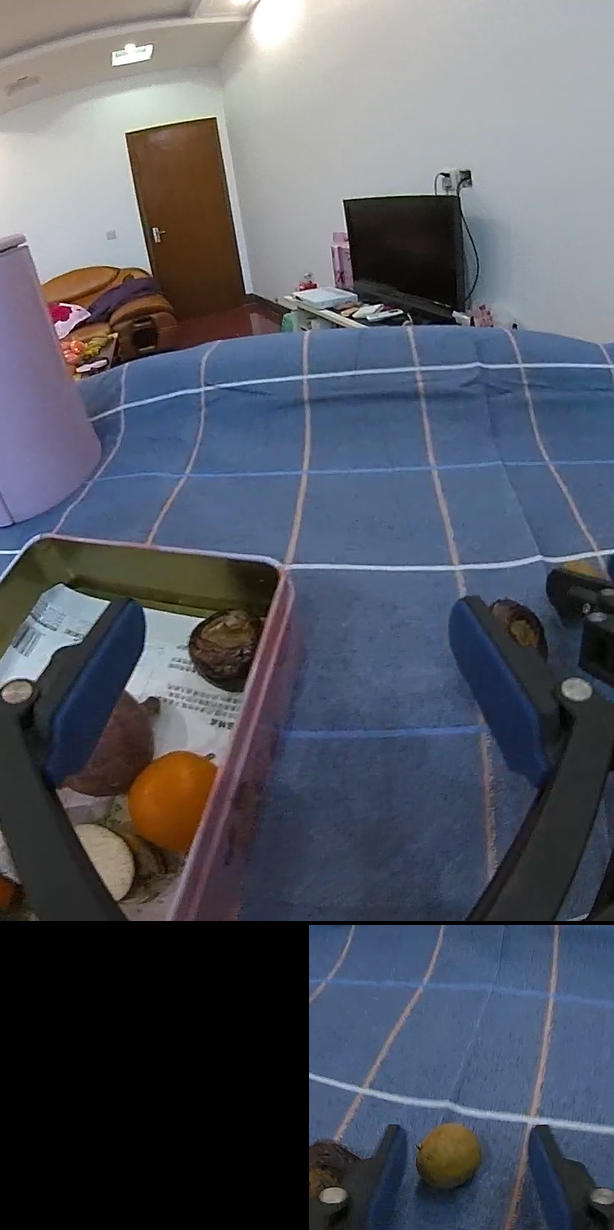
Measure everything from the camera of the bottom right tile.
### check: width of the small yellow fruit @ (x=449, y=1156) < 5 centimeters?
Yes

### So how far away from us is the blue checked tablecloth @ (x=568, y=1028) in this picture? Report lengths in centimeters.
18.2 centimeters

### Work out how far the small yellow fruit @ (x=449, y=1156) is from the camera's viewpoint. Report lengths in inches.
4.6 inches

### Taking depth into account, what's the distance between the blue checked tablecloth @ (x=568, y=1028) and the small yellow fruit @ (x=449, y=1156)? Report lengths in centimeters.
10.5 centimeters

